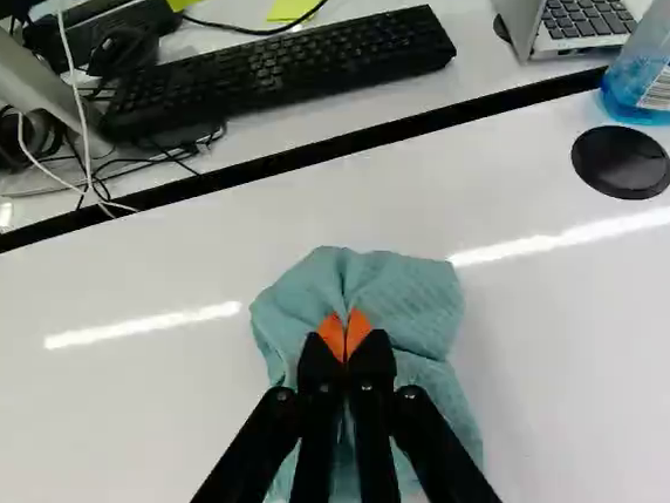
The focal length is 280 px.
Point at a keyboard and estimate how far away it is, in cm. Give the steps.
Position in the image: (285, 70)
Opposite edges: (109, 111), (446, 33)
Size in pixels = sqrt((446 - 109)^2 + (111 - 33)^2) = 346 px
True size: about 42.9 cm
Depth = focal length * true size / size in pixels = 280 * 42.9 / 346 = 34.7 cm
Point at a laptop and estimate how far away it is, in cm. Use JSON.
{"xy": [572, 18], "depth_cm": 31.0}
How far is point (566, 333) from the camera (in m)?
0.23
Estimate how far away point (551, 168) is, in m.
0.28
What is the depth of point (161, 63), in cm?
42.8
